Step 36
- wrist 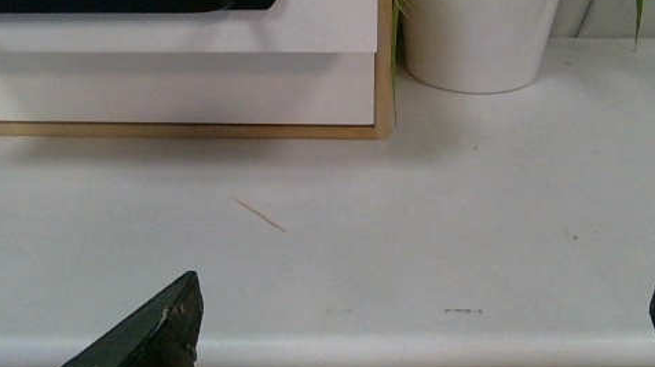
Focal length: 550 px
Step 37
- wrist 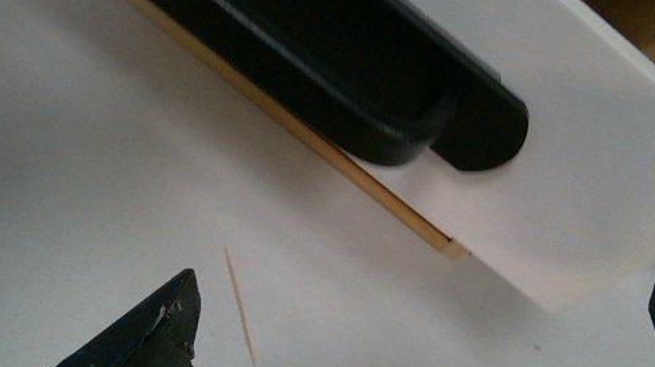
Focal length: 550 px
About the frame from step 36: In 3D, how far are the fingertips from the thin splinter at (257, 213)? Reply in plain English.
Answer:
The fingertips are 11.3 inches from the thin splinter at (257, 213).
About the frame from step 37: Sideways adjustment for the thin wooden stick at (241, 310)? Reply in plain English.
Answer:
2.6 inches to the left to line up with the thin wooden stick at (241, 310).
